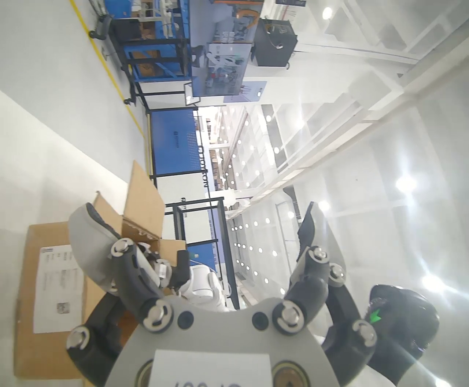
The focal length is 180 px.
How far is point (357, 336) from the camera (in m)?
0.06
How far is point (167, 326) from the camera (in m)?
0.05
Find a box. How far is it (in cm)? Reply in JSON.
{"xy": [51, 360], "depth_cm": 19.9}
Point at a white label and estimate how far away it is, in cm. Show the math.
Location: (59, 278)
Edge pixels: (56, 331), (61, 245)
Size in the image = sqrt((61 - 56)^2 + (331 - 245)^2) = 86 px
Real size ≈ 12.7 cm
Depth = focal length * real size / size in the image = 180 * 12.7 / 86 = 26.6 cm
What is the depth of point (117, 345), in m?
0.07
